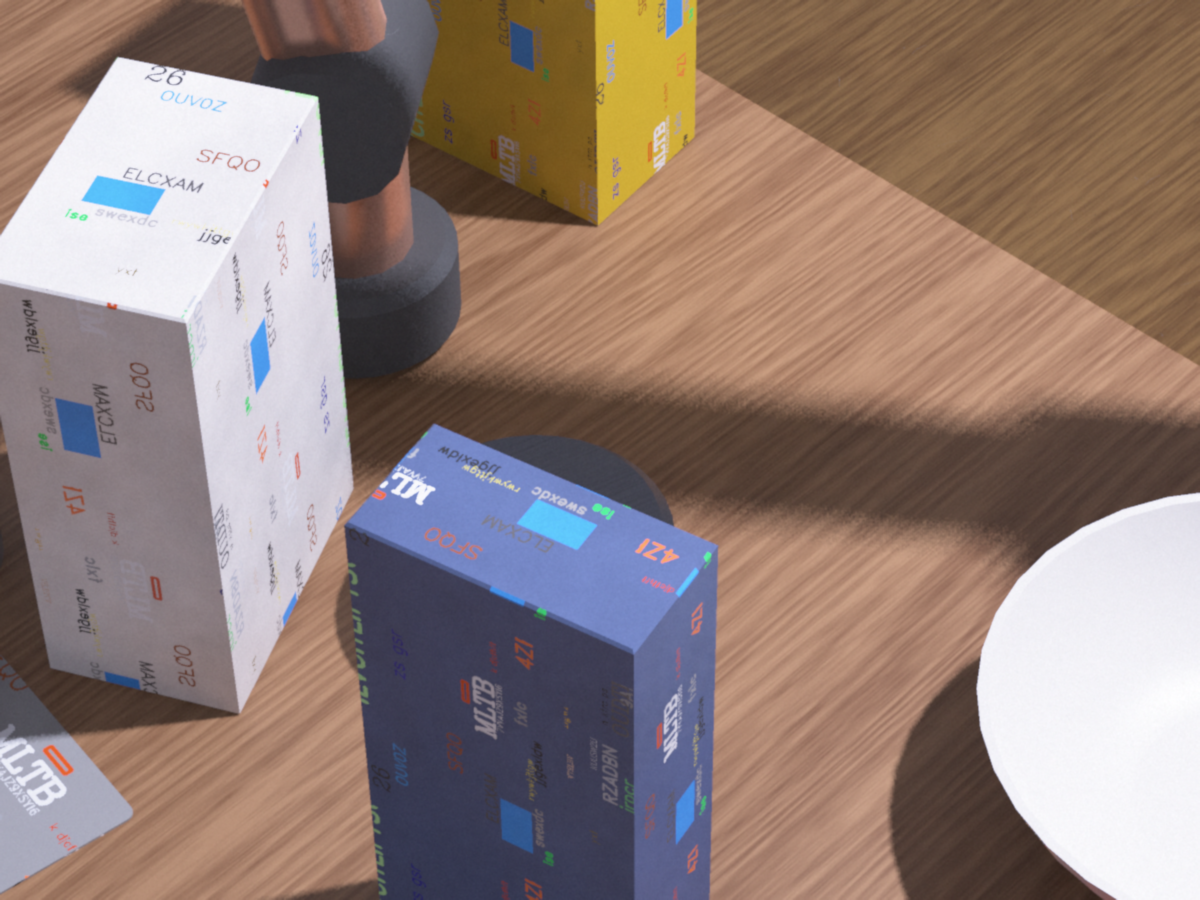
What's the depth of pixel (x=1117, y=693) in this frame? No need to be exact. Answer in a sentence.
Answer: It's 964 mm away.
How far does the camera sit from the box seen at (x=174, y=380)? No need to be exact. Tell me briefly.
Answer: Roughly 876 mm from the viewpoint.
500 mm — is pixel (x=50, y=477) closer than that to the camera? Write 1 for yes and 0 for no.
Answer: 0
